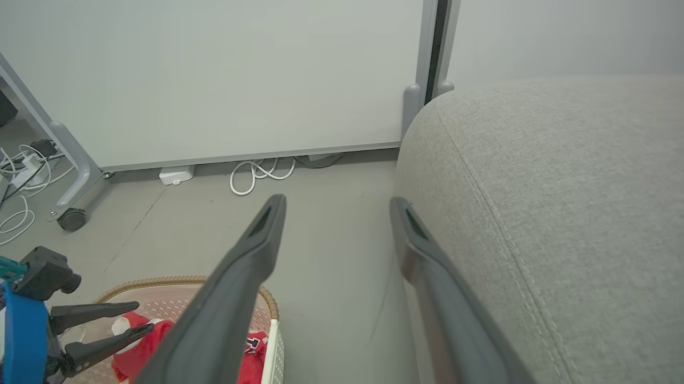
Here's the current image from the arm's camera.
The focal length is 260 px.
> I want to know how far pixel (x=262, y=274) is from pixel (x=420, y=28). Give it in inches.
roughly 24.6 inches
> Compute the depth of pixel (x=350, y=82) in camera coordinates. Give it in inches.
roughly 24.4 inches
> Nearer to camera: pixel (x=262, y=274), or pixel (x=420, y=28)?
pixel (x=262, y=274)
